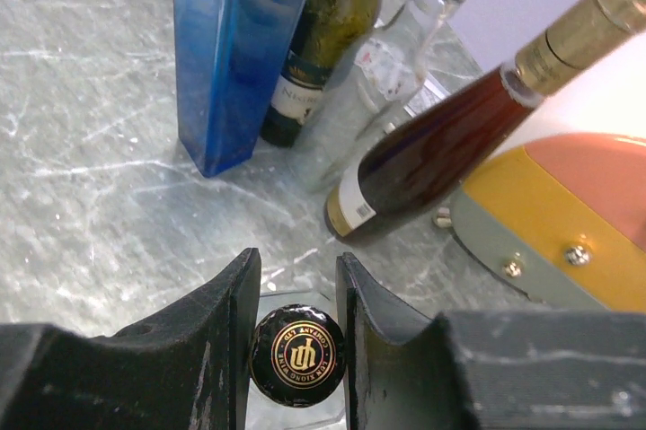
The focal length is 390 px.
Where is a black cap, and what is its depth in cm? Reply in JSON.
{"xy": [296, 364], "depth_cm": 11.0}
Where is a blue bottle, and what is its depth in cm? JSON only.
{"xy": [234, 32], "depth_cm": 22.2}
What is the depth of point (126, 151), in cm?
39.2
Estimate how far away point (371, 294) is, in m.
0.098
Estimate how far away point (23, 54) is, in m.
0.391
